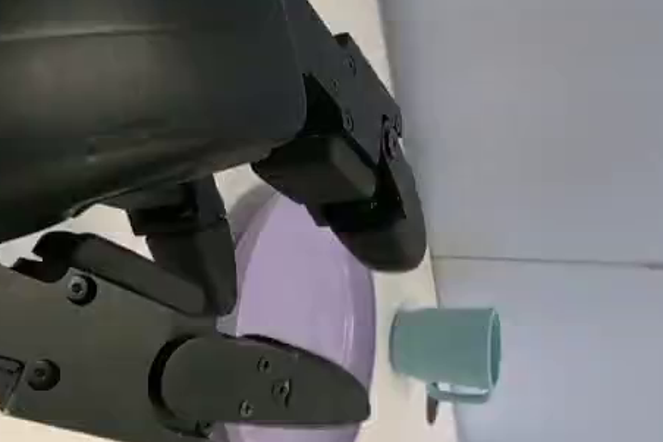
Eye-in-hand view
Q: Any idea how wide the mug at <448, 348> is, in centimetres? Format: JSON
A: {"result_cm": 11.2}
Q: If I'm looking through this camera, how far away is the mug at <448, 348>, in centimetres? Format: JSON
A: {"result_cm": 55.0}
